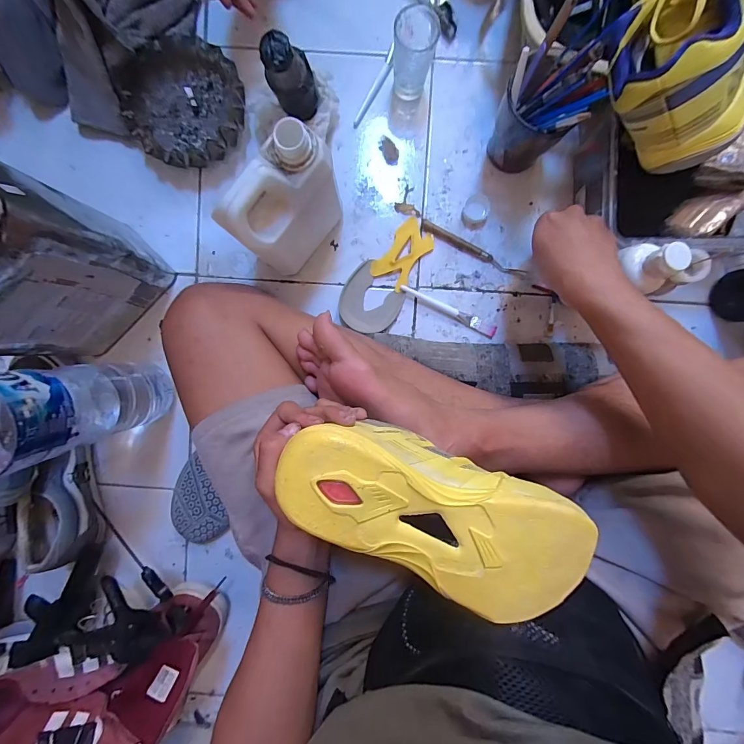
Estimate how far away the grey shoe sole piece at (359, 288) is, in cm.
48.7
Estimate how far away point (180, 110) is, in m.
0.442
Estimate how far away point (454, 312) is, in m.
0.486
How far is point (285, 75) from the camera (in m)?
0.389
